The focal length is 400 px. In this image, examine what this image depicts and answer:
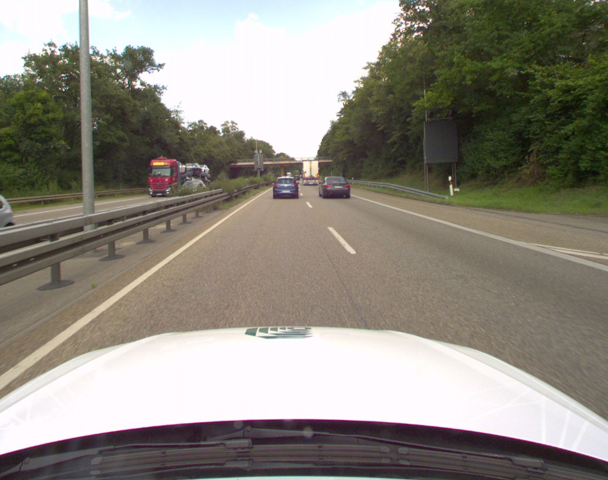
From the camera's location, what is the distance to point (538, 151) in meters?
19.0

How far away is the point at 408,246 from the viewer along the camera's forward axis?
9100 millimetres

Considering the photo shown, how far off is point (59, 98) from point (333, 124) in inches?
1961

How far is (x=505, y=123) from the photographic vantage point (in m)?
21.7

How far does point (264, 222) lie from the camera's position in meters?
13.9

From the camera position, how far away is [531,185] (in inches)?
768

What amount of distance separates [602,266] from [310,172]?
55876mm

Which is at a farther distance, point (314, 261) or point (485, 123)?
point (485, 123)

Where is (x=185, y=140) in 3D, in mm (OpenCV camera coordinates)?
(-20281, -16622, 65484)

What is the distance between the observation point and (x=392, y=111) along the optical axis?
39514 millimetres

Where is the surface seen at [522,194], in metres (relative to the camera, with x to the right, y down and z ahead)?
(9.65, -2.12, 18.81)

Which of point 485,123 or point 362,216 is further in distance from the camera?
point 485,123

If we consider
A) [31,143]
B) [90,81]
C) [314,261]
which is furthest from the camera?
[31,143]

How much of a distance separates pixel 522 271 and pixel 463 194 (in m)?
17.7

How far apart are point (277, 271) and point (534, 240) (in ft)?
21.1

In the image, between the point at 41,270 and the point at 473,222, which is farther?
the point at 473,222

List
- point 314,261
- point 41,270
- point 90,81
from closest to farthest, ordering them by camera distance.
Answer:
point 41,270 < point 314,261 < point 90,81

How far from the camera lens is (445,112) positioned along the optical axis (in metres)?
28.0

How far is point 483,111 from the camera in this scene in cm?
2362

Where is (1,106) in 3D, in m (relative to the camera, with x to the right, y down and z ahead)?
(-24.07, -10.26, 29.03)

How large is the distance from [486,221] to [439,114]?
17.8 meters

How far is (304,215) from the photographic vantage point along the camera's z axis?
1642 centimetres

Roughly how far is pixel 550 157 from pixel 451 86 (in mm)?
6581
